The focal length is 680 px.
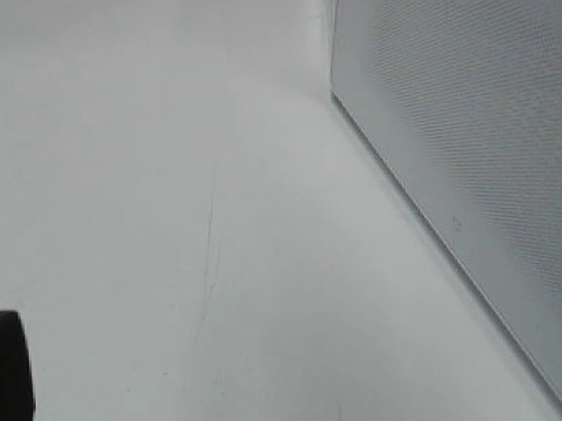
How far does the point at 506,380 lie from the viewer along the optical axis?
1.285ft

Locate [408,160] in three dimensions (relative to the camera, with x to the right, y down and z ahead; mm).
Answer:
(87, -34, 461)

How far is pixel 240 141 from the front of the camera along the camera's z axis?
509 mm

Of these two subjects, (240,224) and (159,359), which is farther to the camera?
(240,224)

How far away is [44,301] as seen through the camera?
0.42 metres

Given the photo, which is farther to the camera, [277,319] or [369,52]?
[369,52]

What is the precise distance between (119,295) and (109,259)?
0.03 metres

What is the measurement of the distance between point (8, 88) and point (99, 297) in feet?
0.72

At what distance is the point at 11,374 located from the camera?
11.5 centimetres

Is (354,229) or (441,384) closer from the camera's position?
(441,384)

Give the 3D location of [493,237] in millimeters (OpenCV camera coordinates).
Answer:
(123, 15, 393)

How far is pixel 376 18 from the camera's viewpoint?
0.43m

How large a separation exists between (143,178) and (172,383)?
6.19 inches

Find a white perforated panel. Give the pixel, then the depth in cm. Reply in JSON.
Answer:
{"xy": [522, 136], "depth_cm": 33.4}

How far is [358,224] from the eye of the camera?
0.46m

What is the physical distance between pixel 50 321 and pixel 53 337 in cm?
1.2

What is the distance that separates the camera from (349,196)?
0.48m

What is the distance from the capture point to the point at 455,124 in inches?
15.25
